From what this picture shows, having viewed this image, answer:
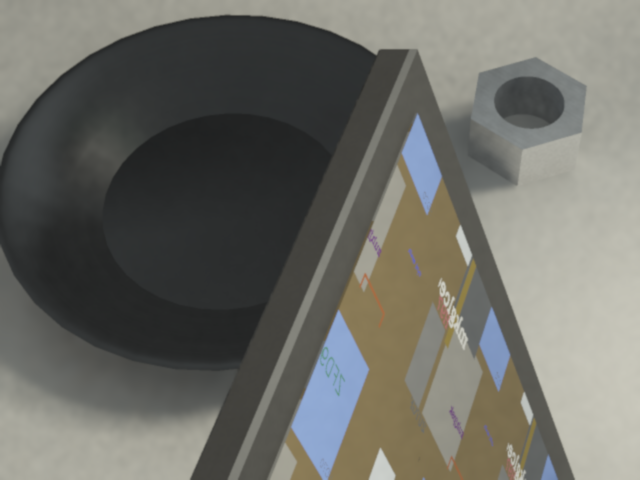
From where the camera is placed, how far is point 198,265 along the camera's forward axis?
0.48 meters

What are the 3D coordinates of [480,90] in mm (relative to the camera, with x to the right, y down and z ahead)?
(57, -53, 501)

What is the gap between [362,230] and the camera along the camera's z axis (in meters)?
0.25

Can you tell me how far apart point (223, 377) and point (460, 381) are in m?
0.18

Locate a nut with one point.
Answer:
(532, 98)

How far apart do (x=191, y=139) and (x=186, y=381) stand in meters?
0.10

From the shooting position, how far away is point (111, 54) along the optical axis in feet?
1.70

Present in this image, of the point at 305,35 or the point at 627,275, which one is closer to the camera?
the point at 627,275

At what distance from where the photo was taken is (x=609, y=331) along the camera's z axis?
1.522 feet

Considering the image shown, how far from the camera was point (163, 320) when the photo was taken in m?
0.46

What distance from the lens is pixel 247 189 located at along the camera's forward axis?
498 mm

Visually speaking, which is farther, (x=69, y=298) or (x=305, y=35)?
(x=305, y=35)

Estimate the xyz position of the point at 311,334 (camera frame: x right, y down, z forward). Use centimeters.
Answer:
(-0.1, 1.6, 23.2)

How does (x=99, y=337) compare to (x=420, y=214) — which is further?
(x=99, y=337)

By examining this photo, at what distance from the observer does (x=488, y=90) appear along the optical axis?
1.644 ft

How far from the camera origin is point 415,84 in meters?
0.27

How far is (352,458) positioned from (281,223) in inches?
9.69
